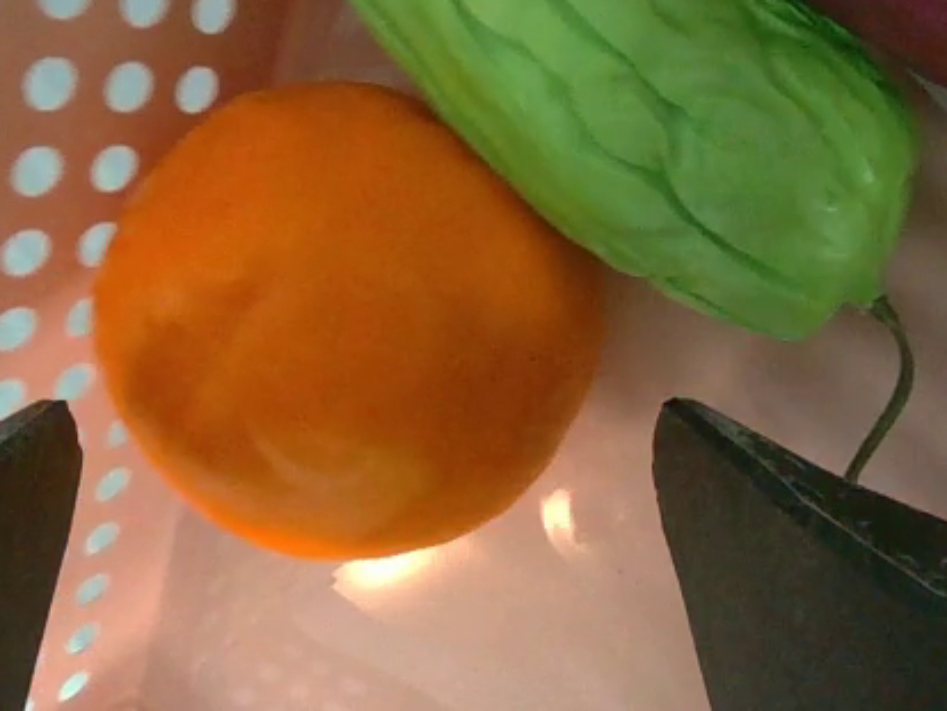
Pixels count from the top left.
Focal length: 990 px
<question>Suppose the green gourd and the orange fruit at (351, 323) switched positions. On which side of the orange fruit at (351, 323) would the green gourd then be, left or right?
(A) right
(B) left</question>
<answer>B</answer>
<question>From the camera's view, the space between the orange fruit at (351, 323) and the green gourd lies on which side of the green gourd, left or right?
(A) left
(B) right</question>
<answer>A</answer>
